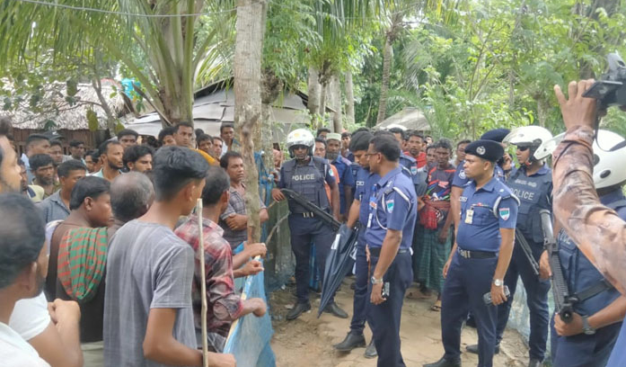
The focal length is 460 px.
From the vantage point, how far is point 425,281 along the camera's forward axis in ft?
20.6

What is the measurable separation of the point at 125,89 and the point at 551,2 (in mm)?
6576

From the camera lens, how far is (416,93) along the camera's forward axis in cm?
1926

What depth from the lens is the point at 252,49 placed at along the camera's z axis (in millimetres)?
3675

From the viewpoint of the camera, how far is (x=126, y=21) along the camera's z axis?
5.51 m

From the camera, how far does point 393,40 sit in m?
13.6

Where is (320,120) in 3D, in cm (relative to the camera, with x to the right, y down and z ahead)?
(17, -148, 1092)

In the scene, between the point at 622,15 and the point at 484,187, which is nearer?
the point at 484,187

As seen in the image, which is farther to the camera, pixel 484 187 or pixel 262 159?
pixel 262 159

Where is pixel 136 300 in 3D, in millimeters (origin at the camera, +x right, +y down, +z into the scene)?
(-721, 480, 1889)

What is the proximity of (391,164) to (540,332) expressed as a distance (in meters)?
2.20

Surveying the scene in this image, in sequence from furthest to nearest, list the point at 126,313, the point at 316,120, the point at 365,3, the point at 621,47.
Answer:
the point at 316,120, the point at 365,3, the point at 621,47, the point at 126,313

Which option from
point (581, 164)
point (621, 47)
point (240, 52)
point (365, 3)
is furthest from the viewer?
point (365, 3)

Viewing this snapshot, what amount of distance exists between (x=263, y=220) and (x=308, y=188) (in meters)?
0.95

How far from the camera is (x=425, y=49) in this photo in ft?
49.5

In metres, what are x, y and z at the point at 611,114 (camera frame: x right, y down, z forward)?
(4.20, -0.97, 6.52)

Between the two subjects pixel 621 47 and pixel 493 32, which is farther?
pixel 493 32

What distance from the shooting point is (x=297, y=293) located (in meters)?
5.71

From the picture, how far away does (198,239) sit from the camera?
6.98 feet

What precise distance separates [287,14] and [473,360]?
487cm

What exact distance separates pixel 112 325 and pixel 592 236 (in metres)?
1.85

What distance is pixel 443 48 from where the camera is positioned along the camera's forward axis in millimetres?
10778

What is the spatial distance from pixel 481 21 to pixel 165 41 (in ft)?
16.1
